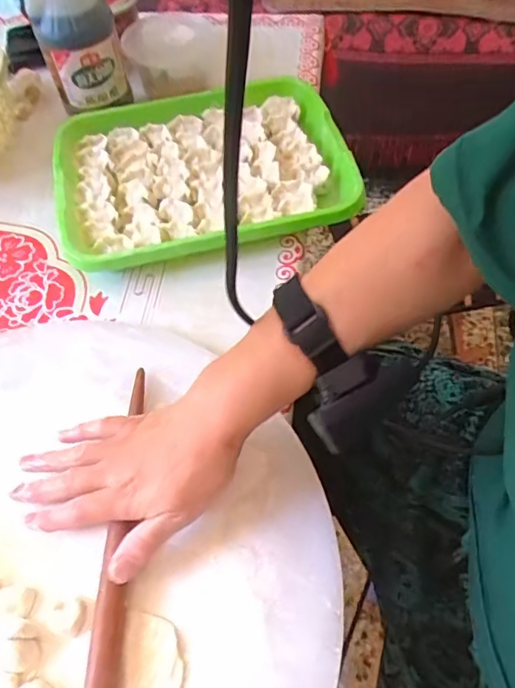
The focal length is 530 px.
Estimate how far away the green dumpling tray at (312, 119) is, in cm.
59.0
